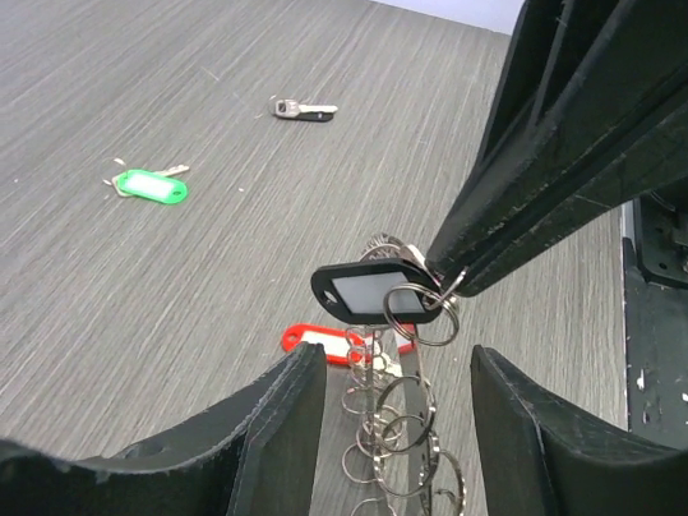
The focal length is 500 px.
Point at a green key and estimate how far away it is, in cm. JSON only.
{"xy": [137, 183], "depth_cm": 35.1}
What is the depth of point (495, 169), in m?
0.116
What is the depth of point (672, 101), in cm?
8.5
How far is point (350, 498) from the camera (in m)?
0.243
